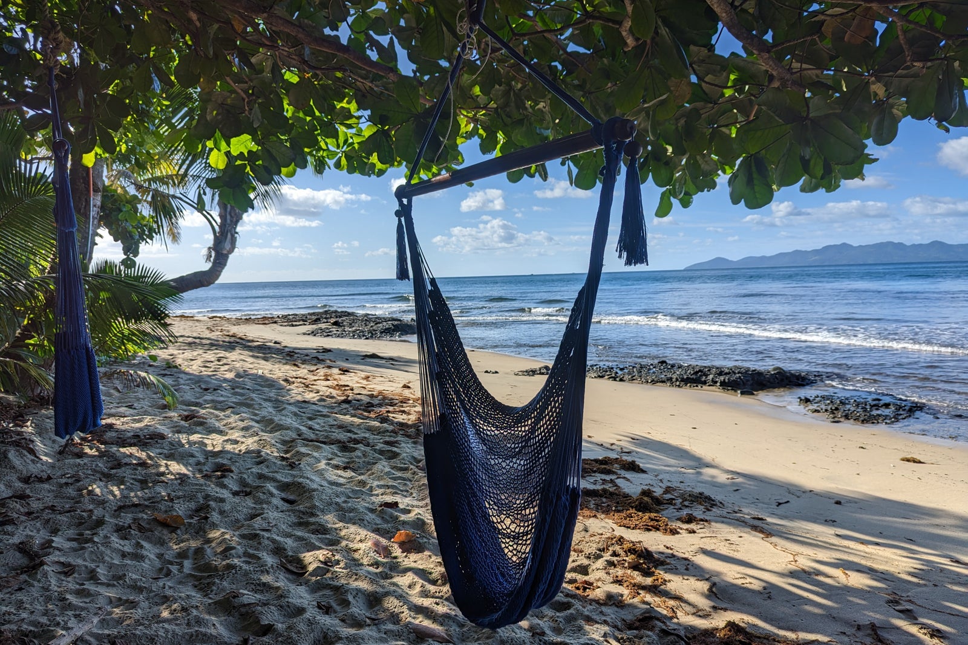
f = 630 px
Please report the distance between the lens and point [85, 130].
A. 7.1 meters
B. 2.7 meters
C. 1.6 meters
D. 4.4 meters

B

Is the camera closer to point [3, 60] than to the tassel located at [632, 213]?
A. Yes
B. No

B

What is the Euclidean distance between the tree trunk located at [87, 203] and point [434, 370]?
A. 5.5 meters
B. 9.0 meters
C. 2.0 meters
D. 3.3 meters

D

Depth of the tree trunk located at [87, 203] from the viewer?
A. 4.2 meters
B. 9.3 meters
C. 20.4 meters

A

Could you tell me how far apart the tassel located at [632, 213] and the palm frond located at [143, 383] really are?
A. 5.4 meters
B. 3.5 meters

B

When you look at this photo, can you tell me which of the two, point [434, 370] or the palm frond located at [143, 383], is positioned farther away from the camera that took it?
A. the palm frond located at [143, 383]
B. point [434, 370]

A

